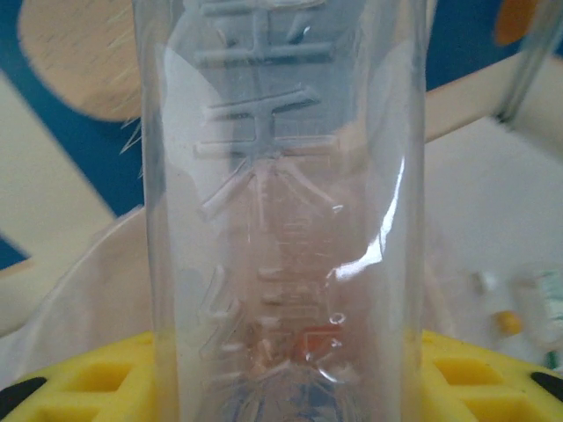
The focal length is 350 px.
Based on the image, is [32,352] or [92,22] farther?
[92,22]

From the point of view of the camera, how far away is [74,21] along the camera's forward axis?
0.33 metres

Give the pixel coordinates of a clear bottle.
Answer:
(281, 211)

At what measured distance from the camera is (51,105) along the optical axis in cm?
36.6

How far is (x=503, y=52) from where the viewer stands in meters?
0.64

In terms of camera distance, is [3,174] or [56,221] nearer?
[3,174]

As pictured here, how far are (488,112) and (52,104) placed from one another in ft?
2.67

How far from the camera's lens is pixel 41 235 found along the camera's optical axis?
1.531 ft

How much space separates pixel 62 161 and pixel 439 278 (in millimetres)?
543

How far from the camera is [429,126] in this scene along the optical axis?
696 mm

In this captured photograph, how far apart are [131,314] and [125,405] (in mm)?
271

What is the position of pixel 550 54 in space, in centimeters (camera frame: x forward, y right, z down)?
(64.9, 50.7, -29.6)

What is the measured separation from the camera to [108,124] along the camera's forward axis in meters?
0.41

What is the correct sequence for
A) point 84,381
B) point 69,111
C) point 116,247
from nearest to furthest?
1. point 84,381
2. point 116,247
3. point 69,111

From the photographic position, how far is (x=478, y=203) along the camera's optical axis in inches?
23.91

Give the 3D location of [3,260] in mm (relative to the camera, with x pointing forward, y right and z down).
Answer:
(466, -379, 68)

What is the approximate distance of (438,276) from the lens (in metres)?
0.53

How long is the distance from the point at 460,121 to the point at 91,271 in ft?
2.45
